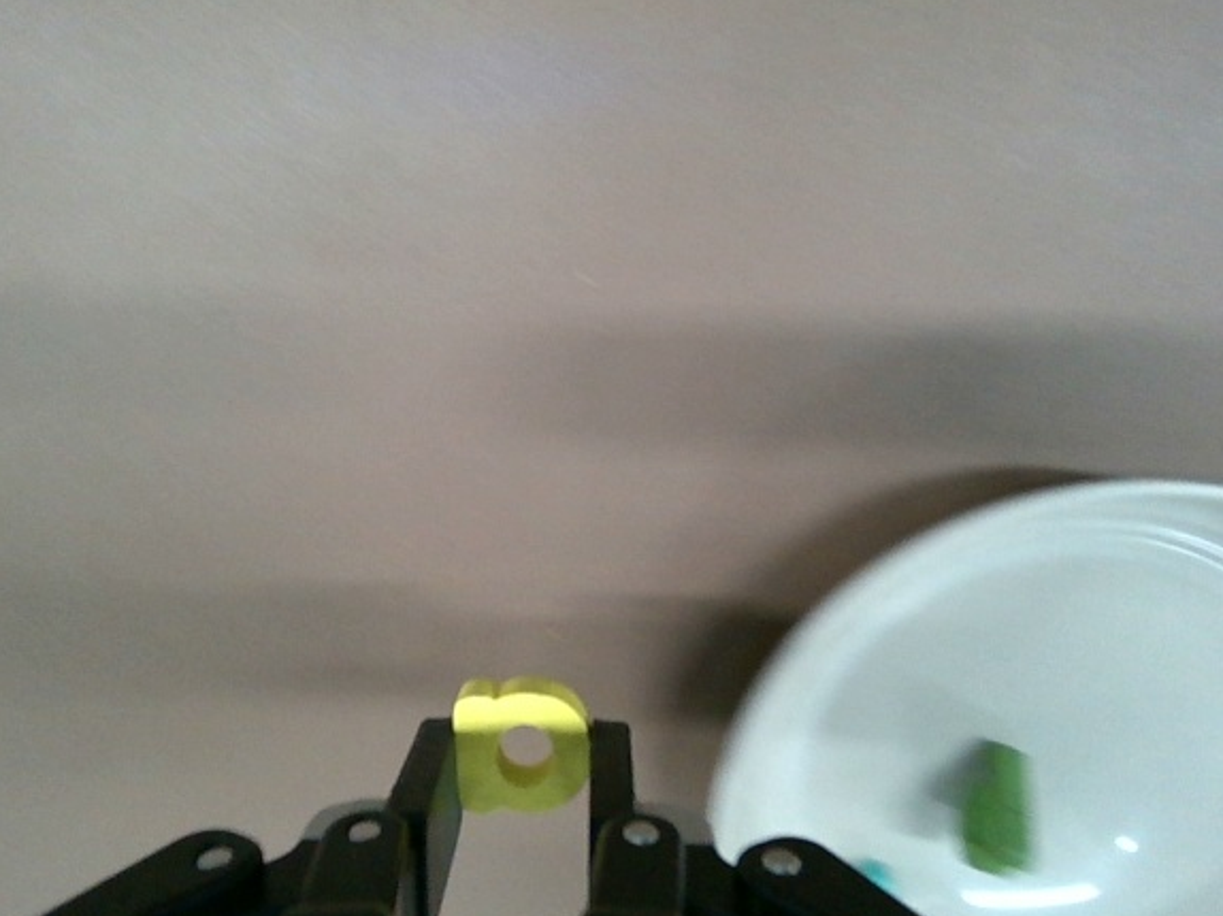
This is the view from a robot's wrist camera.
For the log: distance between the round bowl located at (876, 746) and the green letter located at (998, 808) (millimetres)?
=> 37 millimetres
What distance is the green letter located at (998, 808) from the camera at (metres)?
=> 0.229 metres
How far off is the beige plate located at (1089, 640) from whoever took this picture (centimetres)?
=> 22.2 centimetres
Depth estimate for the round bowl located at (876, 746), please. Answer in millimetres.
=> 234 millimetres
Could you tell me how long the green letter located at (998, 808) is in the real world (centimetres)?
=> 3.4 centimetres
